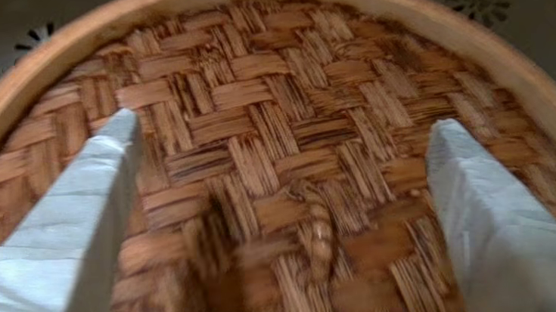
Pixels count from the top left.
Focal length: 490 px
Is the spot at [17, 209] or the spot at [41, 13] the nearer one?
the spot at [17, 209]
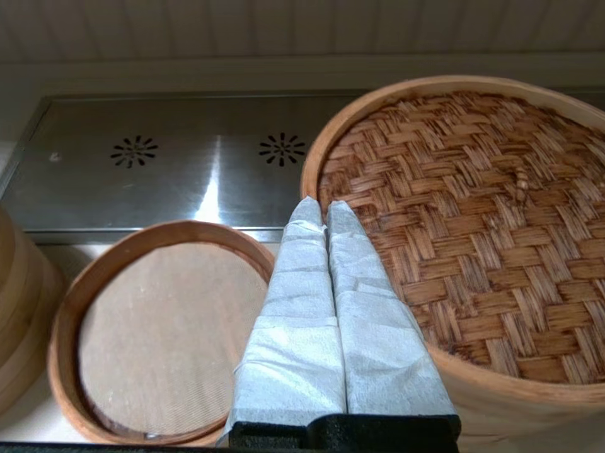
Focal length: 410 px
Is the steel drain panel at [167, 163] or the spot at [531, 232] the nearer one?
the spot at [531, 232]
